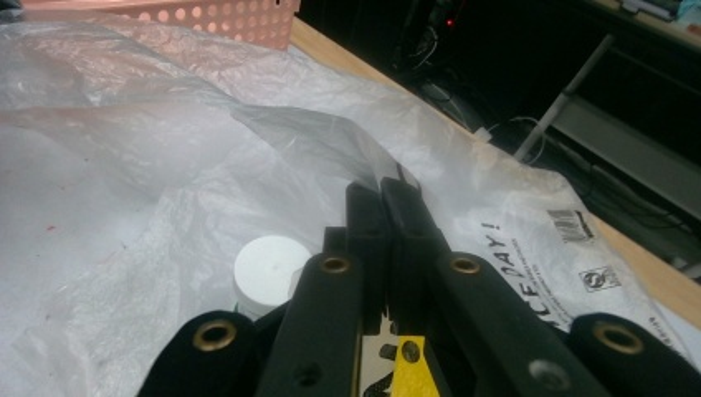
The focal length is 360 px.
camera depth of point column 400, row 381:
0.20 m.
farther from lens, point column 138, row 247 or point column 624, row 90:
Point column 624, row 90.
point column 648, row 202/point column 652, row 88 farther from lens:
Point column 648, row 202.
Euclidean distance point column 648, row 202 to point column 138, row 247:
2.00 m.
